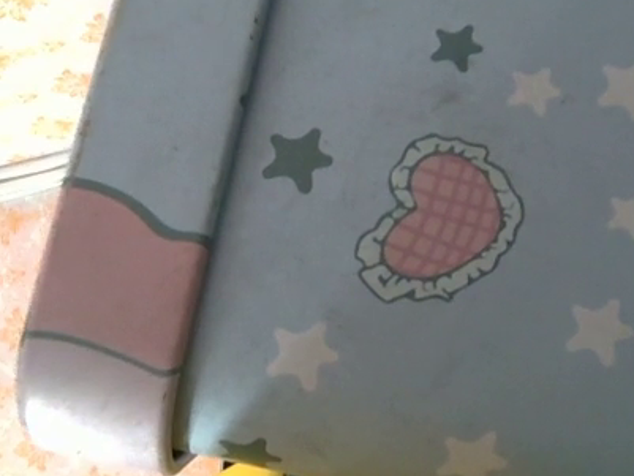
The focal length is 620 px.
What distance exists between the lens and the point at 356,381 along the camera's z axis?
64 mm

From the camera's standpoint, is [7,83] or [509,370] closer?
[509,370]

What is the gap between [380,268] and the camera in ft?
0.212

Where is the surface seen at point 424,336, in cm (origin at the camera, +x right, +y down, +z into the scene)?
(1.1, 1.0, 6.3)

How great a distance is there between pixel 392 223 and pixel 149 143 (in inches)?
1.05

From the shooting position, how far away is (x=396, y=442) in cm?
6.4

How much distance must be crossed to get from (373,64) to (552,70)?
1.9 centimetres

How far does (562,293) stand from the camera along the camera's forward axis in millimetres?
62

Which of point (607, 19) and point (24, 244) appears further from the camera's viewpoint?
point (24, 244)

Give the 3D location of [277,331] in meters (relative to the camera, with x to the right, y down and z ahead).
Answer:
(-0.004, 0.010, 0.065)

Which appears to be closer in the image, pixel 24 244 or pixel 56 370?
pixel 56 370

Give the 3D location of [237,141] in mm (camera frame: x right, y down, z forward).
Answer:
(-8, -10, 67)

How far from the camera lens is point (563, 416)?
0.061 m

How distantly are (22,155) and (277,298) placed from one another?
821 mm

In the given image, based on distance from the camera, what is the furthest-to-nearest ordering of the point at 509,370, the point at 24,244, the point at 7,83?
the point at 24,244 > the point at 7,83 > the point at 509,370

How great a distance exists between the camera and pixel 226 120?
0.215 ft

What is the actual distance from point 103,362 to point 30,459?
792mm

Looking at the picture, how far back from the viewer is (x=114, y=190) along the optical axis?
0.065m

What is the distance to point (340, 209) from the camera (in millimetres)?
65

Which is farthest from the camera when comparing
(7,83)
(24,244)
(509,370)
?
(24,244)

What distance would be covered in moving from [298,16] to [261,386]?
0.040 metres

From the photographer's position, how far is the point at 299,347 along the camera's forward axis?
0.211 feet
